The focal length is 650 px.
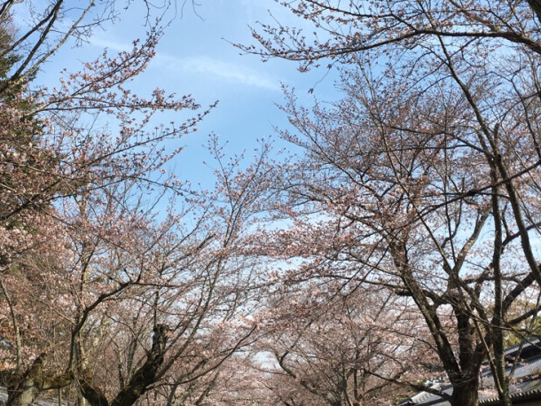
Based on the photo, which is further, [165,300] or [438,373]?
[438,373]

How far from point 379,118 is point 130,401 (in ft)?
23.5

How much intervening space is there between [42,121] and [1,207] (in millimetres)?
1305

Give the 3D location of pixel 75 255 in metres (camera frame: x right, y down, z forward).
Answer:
(-4.13, 1.12, 13.62)

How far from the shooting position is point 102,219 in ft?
45.5

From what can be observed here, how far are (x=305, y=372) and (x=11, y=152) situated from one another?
905 inches

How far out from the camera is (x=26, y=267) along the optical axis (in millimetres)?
14389

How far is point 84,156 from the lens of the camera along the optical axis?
8.19m

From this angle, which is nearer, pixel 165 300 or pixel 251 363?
pixel 165 300

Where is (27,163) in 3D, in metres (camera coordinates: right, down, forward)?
(-2.69, -0.44, 7.07)

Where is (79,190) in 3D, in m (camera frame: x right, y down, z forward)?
(-2.19, -0.15, 7.34)

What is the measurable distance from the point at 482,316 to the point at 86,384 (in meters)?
8.14

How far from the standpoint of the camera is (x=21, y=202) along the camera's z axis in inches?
314

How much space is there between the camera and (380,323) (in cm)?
1999

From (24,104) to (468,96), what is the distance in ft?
20.5

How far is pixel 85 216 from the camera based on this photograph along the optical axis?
1315 centimetres

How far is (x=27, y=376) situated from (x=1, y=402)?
7002 mm

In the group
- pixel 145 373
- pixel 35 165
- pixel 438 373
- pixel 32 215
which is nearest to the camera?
pixel 35 165

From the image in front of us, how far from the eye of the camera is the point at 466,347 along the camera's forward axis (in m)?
14.7

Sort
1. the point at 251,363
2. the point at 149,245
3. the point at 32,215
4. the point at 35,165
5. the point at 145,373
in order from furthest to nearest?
the point at 251,363 → the point at 149,245 → the point at 145,373 → the point at 32,215 → the point at 35,165

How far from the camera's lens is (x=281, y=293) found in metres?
14.1

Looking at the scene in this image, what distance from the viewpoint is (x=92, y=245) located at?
41.9 feet

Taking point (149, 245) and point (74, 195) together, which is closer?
point (74, 195)
